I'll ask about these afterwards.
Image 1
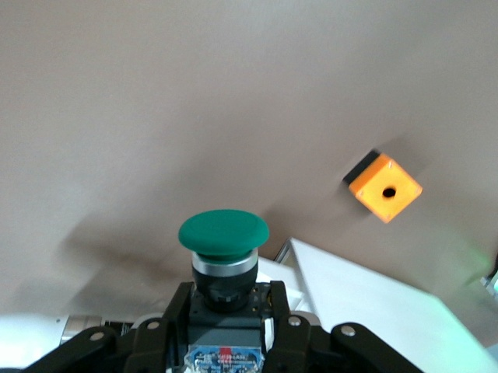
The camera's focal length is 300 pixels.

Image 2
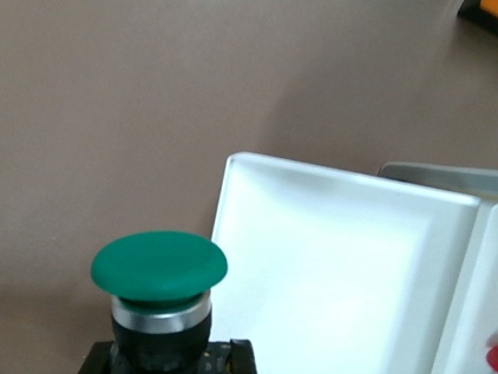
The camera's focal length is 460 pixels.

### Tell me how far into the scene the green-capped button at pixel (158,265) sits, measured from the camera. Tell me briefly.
Estimated at 12 cm.

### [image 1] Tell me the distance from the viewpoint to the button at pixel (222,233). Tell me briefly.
It's about 13 cm away.

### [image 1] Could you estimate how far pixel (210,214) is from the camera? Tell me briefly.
Approximately 14 cm.

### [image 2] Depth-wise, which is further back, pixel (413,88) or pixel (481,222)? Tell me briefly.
Pixel (413,88) is more distant.

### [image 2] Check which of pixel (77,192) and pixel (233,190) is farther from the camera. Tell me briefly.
Pixel (77,192) is the more distant one.

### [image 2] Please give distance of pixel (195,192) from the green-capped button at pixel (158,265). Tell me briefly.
I get 28 cm.

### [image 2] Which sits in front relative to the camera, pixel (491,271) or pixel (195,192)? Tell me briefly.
Pretty sure it's pixel (491,271).

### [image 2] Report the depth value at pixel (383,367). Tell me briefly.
It's 36 cm away.

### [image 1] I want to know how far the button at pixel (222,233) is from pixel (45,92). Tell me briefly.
Roughly 45 cm.

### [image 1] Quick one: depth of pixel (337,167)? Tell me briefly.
The camera is 50 cm from pixel (337,167).

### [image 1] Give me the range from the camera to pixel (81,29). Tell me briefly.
Close to 40 cm.

